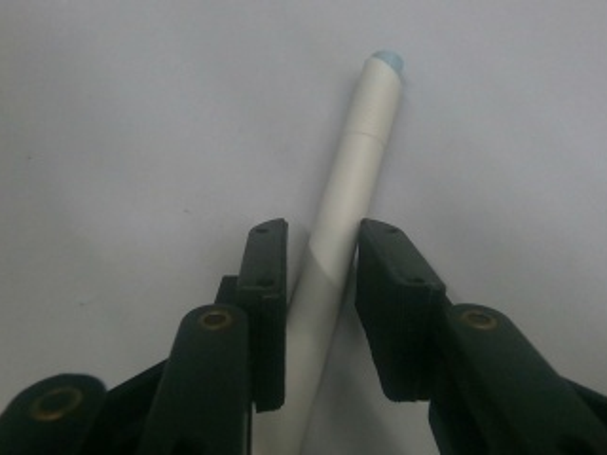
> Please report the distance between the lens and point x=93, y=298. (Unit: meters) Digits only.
0.113
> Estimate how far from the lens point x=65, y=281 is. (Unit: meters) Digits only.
0.115
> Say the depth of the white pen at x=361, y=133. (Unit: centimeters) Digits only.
10.3
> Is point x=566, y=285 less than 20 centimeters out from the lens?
Yes.
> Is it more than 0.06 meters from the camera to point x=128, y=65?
Yes.
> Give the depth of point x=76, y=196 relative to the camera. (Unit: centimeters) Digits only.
12.2
